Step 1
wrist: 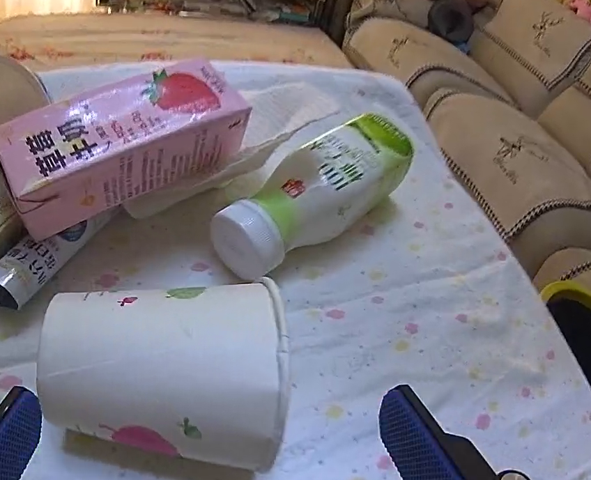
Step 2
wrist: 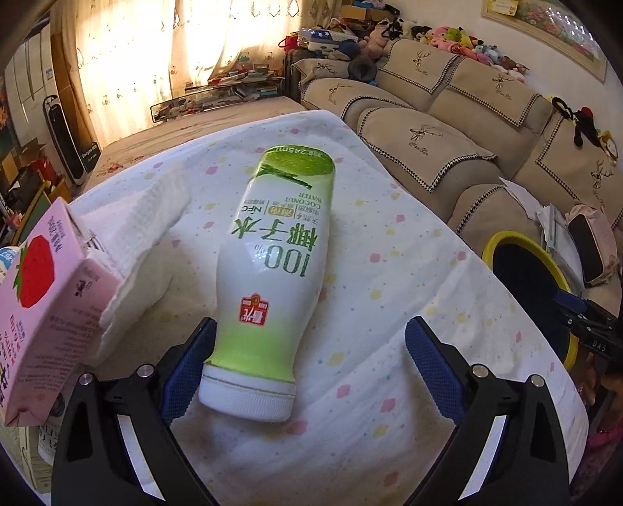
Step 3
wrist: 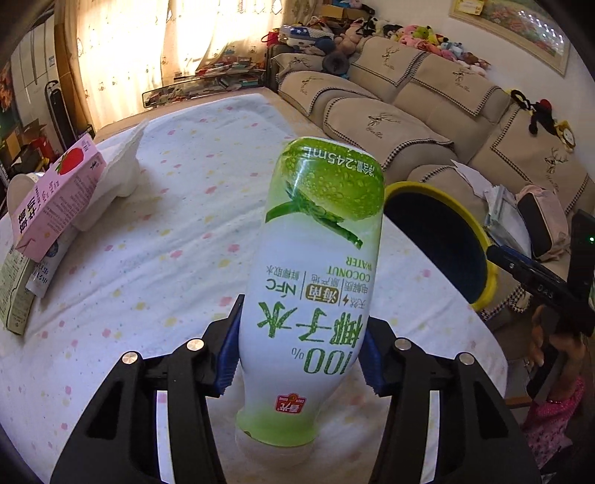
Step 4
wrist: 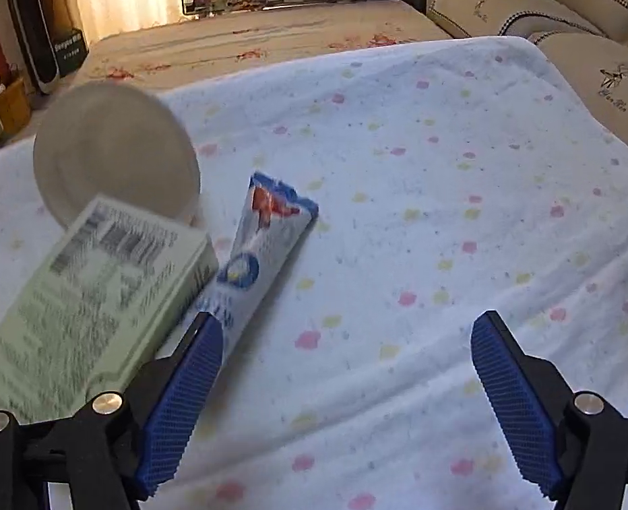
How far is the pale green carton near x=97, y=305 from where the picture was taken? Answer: Roughly 0.151 m
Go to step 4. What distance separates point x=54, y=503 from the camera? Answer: Roughly 0.126 m
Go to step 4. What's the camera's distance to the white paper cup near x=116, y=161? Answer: Roughly 0.181 m
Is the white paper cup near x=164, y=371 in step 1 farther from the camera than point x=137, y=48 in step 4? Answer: No
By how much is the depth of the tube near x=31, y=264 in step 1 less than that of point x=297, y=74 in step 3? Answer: 1.285 m
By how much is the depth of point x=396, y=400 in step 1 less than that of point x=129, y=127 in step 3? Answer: 1.272 m
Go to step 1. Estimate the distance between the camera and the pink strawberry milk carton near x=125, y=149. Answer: Roughly 0.173 m
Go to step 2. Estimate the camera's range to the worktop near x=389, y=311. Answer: Roughly 0.136 m
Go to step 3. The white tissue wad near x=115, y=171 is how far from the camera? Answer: Roughly 0.142 m
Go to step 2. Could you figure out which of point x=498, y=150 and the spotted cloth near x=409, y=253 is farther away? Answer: Point x=498, y=150
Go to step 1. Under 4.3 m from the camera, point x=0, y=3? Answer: Yes
